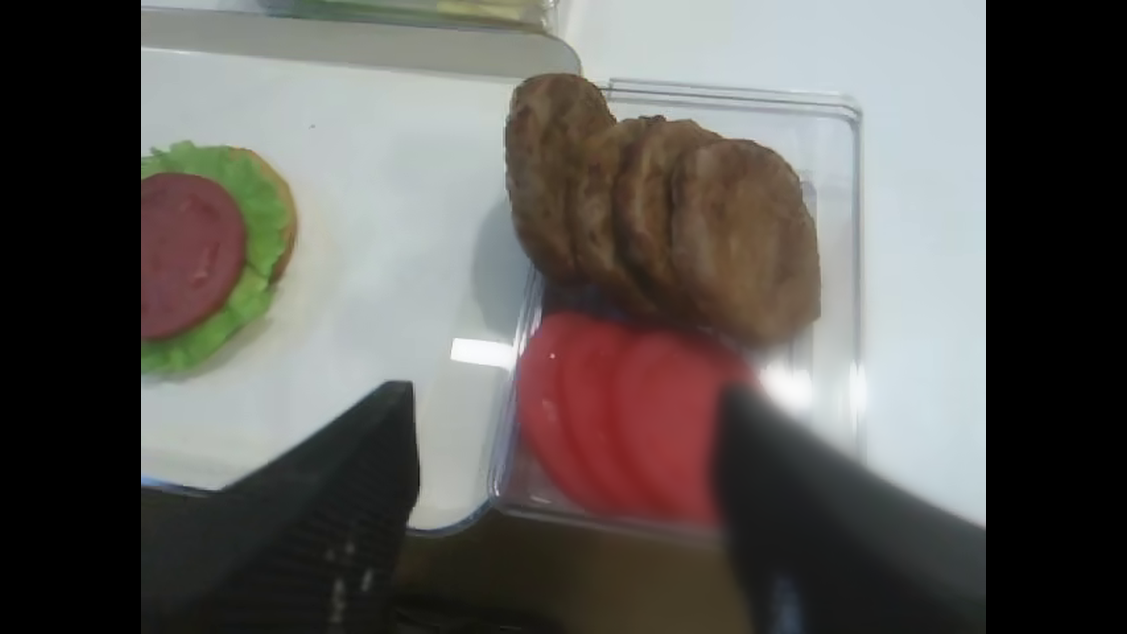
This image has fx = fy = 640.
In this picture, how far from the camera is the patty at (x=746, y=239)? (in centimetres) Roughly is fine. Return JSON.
{"estimate_cm": 27}
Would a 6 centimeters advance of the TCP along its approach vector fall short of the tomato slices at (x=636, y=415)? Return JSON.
{"estimate": true}
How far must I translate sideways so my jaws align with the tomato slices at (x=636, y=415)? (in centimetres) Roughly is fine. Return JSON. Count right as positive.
{"right_cm": 3}
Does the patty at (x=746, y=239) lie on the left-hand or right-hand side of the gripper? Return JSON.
{"estimate": "right"}
